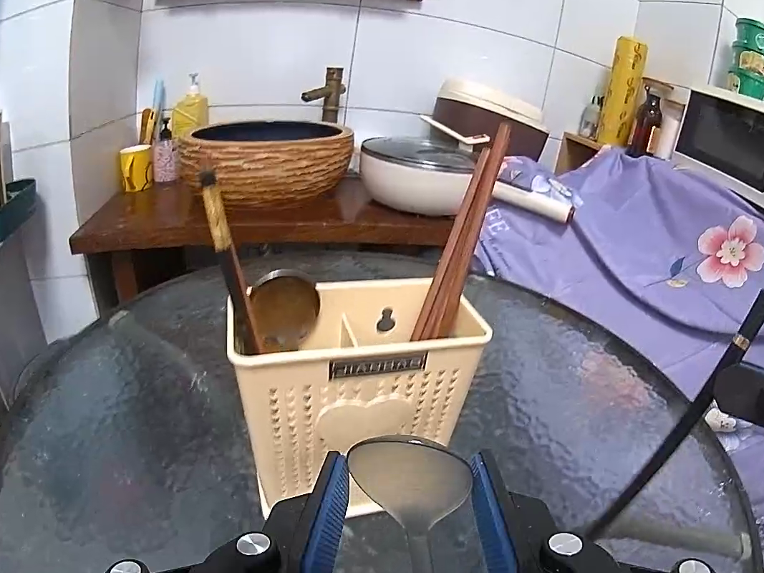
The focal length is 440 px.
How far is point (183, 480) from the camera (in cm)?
30.3
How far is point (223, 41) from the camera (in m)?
0.850
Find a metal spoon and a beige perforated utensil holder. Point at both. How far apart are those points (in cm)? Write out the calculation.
Metal spoon: pixel (287, 298), depth ≈ 24.6 cm
Beige perforated utensil holder: pixel (359, 382), depth ≈ 22.5 cm
Offset in the image plane ≈ 6.4 cm
Depth offset = 24.6 − 22.5 = 2.1 cm
Straight-line distance = √(offset in the image plane² + depth offset²) = √(6.4² + 2.1²) = 6.7 cm
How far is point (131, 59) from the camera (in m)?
0.753
